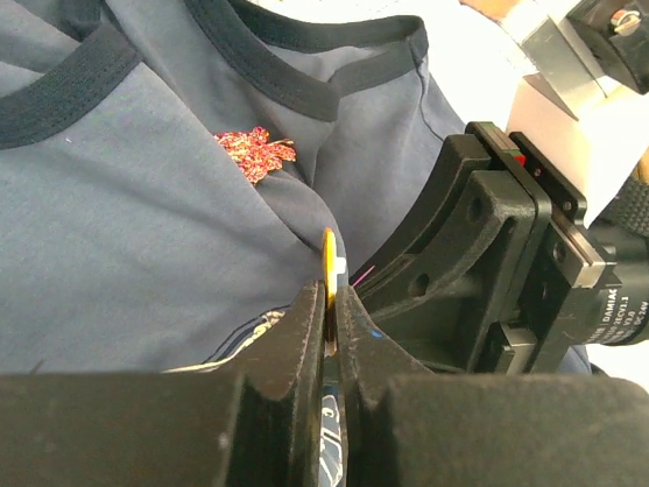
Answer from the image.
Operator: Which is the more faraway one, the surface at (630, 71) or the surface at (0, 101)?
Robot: The surface at (0, 101)
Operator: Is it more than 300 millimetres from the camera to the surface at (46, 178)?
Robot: No
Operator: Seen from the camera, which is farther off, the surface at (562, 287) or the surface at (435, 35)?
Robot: The surface at (435, 35)
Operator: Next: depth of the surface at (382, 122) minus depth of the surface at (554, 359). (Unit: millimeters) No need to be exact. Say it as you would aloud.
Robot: One hundred millimetres
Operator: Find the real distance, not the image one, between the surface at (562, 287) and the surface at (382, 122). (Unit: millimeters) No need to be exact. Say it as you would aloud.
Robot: One hundred fifty millimetres
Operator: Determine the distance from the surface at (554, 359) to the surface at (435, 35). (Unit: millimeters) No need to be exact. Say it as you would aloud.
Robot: Two hundred thirty-five millimetres
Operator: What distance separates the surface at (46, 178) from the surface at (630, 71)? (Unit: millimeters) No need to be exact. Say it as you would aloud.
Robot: One hundred ninety-one millimetres
